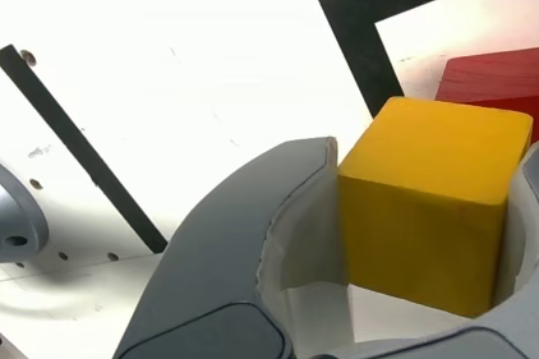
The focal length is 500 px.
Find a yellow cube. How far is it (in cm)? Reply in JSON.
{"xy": [424, 179], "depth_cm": 10.4}
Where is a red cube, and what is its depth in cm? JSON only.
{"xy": [512, 79], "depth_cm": 17.1}
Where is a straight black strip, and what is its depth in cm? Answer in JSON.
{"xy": [7, 58], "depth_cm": 27.0}
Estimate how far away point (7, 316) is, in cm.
46.9
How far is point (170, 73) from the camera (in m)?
0.244
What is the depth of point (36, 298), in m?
0.429
